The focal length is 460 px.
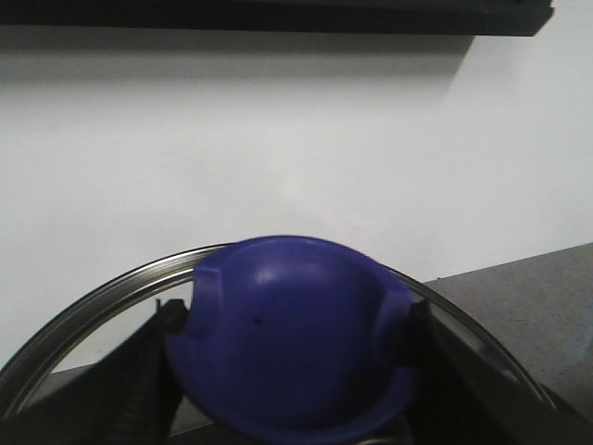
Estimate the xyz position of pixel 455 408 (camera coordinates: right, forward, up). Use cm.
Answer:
(3.3, 9.7, -4.3)

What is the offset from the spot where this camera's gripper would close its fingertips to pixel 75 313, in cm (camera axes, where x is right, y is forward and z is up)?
(-7.2, 3.5, -0.3)

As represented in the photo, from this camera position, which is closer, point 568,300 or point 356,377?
point 356,377

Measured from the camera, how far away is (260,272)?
118 millimetres

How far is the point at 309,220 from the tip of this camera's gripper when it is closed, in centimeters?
34.2

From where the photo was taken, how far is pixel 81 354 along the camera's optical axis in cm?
8.3

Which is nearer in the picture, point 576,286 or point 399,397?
point 399,397

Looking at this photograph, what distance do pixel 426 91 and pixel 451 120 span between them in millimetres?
51

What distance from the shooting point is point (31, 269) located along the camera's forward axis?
363 millimetres

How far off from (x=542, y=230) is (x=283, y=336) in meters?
0.628

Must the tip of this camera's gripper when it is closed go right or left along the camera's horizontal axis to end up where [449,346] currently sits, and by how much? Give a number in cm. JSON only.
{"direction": "right", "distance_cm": 3.3}

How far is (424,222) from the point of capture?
0.529 m

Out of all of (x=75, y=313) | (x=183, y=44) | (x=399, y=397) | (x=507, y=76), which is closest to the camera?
(x=399, y=397)

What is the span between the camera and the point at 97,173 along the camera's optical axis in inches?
13.68

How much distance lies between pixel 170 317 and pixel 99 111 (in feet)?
0.879

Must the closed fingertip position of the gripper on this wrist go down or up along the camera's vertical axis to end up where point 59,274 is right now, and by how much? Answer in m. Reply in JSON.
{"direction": "down", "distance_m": 0.024}

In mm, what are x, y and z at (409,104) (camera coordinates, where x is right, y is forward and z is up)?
(108, 441, 96)

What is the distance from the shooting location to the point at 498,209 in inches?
22.57

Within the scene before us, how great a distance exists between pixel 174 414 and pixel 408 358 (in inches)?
2.29

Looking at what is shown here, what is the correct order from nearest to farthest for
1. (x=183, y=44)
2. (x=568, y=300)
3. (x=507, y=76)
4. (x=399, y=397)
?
(x=399, y=397) → (x=183, y=44) → (x=507, y=76) → (x=568, y=300)

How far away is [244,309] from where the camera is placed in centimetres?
11.2

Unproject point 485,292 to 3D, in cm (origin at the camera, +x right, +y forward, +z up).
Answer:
(23.4, 57.3, -11.0)

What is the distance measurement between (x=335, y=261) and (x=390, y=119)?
0.343 metres

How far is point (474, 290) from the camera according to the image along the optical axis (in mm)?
575

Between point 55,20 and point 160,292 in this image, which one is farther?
point 55,20

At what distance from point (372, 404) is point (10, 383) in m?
0.110

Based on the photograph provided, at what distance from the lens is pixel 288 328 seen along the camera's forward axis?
0.367ft
